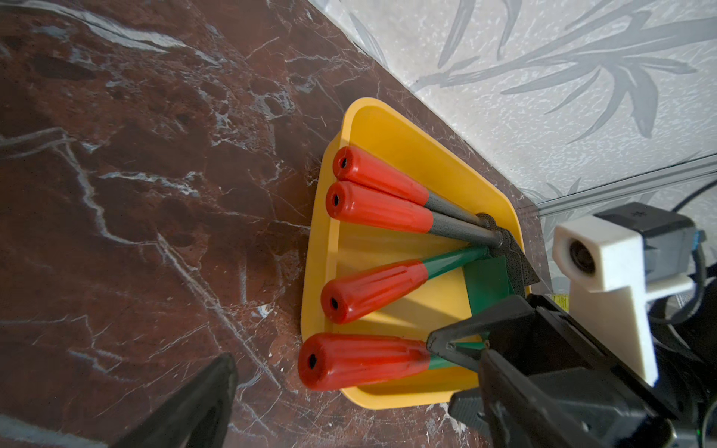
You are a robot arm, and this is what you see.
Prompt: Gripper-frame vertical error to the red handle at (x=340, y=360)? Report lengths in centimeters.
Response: 2.8 down

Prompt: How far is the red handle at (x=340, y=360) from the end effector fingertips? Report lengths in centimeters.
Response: 3.7

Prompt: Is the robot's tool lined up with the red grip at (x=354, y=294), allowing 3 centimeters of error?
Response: yes

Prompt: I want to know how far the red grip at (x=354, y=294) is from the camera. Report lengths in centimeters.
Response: 14.7

